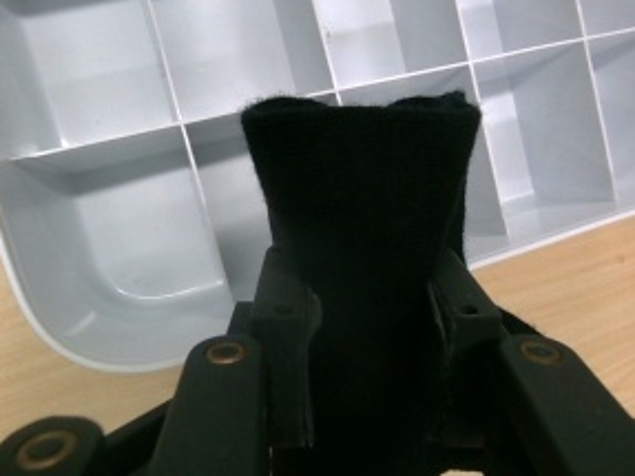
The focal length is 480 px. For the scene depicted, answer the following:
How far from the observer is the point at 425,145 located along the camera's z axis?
0.259 ft

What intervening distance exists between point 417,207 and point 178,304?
168 millimetres

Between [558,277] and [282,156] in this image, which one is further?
[558,277]

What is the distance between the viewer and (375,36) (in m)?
0.251

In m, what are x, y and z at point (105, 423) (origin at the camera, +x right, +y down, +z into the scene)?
(-0.100, 0.088, 0.223)

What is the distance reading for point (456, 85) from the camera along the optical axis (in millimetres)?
216

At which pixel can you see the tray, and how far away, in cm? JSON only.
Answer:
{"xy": [40, 302], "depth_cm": 15.1}

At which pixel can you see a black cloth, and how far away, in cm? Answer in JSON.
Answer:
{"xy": [361, 202], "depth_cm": 8.2}

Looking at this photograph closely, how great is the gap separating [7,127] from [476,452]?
0.179 m

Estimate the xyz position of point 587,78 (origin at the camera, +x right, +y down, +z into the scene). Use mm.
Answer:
(124, -73, 223)

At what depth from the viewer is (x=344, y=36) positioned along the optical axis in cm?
24.7

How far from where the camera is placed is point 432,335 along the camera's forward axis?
0.085 metres

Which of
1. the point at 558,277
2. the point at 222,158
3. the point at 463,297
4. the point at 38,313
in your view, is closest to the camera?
the point at 463,297

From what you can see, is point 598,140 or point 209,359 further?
point 598,140

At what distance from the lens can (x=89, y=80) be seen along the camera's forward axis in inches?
8.46

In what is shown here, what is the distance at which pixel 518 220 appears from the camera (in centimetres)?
23.4

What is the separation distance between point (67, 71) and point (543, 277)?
10.83 inches

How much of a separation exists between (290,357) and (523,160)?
0.240m

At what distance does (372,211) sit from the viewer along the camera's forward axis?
0.082 metres
